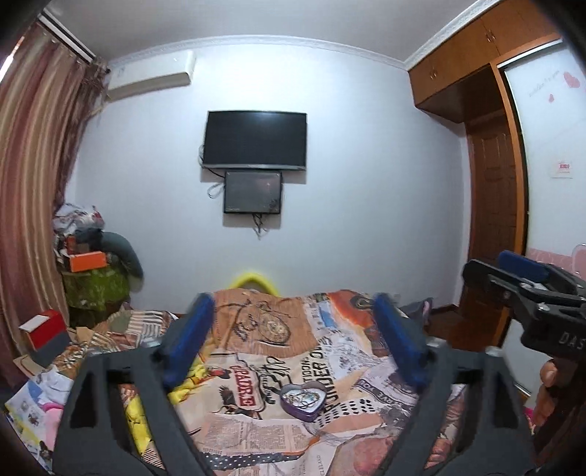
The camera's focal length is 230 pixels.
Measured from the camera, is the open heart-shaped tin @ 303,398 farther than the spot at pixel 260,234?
no

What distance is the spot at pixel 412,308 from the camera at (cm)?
161.3cm

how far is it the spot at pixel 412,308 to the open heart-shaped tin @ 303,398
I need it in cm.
157.8cm

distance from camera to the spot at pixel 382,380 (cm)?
41.4cm

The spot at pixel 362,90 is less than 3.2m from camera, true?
yes

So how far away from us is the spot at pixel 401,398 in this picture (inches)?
13.6in

